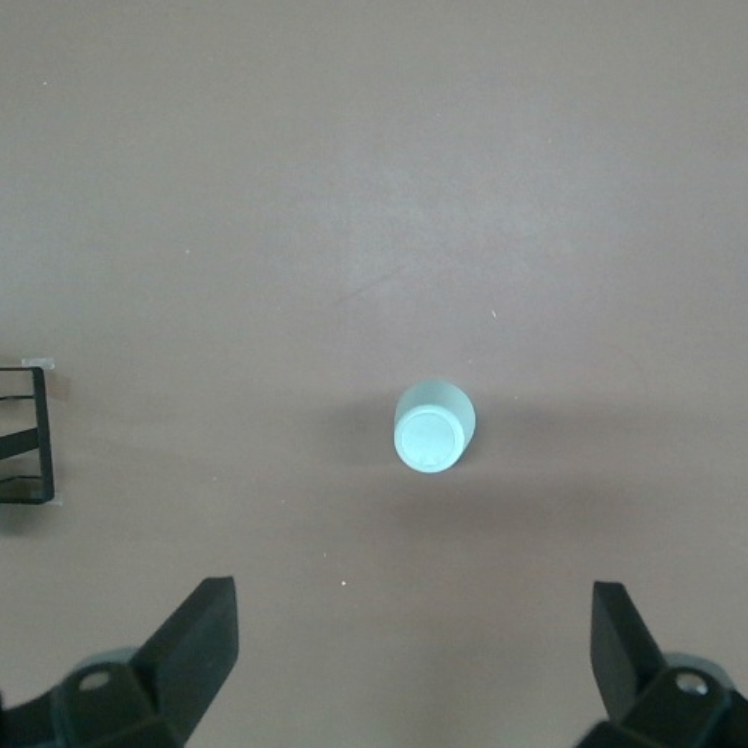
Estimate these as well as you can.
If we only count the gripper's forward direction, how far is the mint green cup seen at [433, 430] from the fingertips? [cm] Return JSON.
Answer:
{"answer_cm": 31.2}
